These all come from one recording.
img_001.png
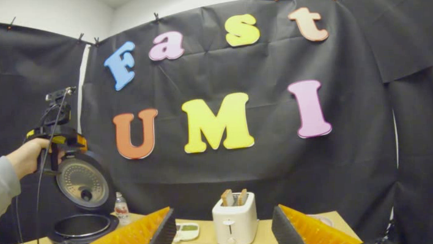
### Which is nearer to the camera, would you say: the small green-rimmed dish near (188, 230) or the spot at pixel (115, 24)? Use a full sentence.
Comparing how far the small green-rimmed dish near (188, 230) and the spot at pixel (115, 24) are from the camera, the nearer is the small green-rimmed dish near (188, 230).

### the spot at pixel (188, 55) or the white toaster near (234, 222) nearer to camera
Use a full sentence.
Of the white toaster near (234, 222) and the spot at pixel (188, 55), the one nearer the lens is the white toaster near (234, 222).

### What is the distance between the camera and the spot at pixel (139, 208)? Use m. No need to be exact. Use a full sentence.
The picture puts the spot at pixel (139, 208) at a depth of 0.98 m.

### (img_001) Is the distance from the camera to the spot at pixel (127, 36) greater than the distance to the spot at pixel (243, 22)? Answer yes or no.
Yes

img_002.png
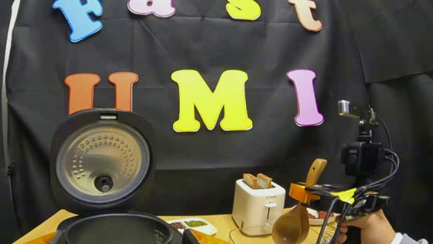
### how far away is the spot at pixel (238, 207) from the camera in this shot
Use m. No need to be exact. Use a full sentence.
From the lens, the spot at pixel (238, 207) is about 0.79 m away.

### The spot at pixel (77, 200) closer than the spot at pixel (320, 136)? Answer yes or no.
Yes

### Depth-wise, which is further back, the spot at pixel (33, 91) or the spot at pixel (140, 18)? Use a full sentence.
Of the spot at pixel (33, 91) and the spot at pixel (140, 18), the more remote from the camera is the spot at pixel (140, 18).

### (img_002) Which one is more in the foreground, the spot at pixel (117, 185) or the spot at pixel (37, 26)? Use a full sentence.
Of the spot at pixel (117, 185) and the spot at pixel (37, 26), the camera is closer to the spot at pixel (117, 185).

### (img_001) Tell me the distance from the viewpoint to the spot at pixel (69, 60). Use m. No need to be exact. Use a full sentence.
The spot at pixel (69, 60) lies at roughly 1.10 m from the camera.

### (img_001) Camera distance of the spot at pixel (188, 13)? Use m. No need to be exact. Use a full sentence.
From the lens, the spot at pixel (188, 13) is about 1.13 m away.

